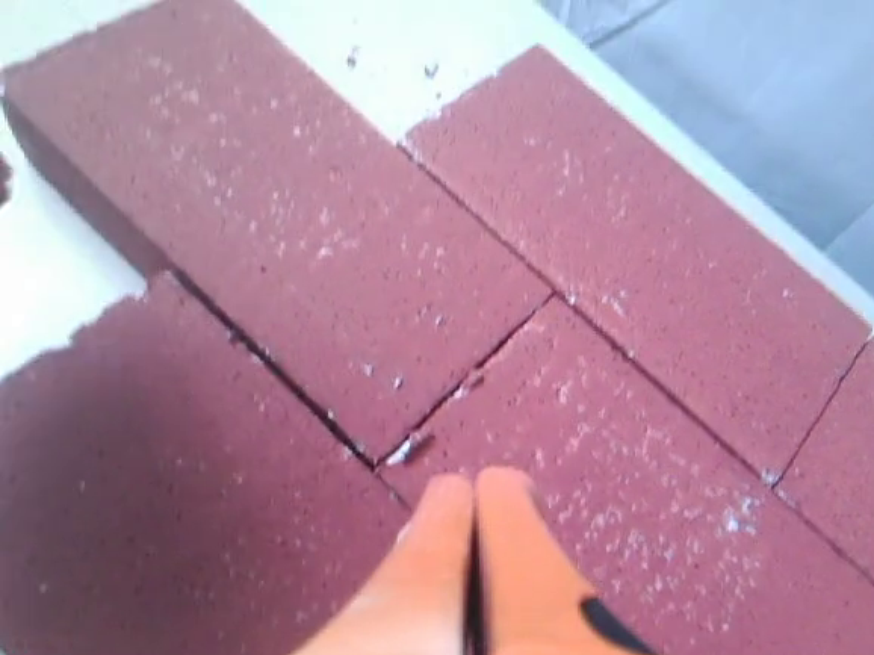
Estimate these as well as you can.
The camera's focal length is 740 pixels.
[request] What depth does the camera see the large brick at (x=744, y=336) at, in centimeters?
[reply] 36.2 cm.
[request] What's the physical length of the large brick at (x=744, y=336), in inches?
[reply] 9.2 in.
